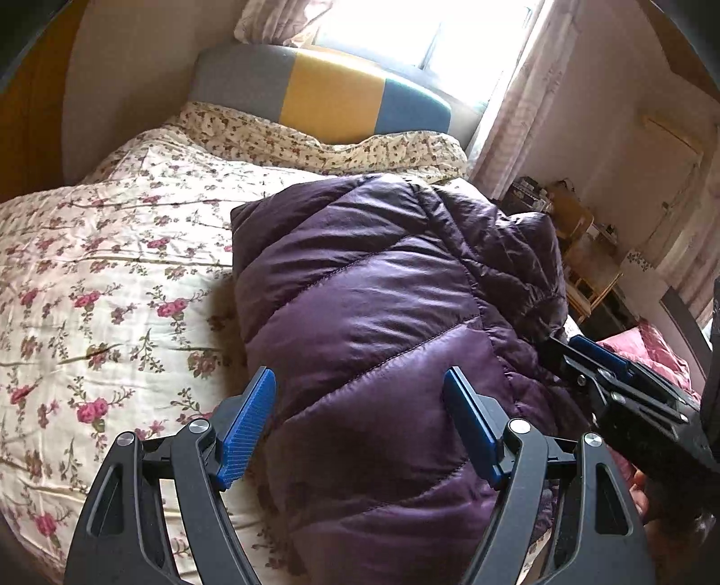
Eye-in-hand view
viewer distance to the point at (531, 110) (centimeters): 100.1
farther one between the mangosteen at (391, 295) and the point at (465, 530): not found
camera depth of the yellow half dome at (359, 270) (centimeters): not visible
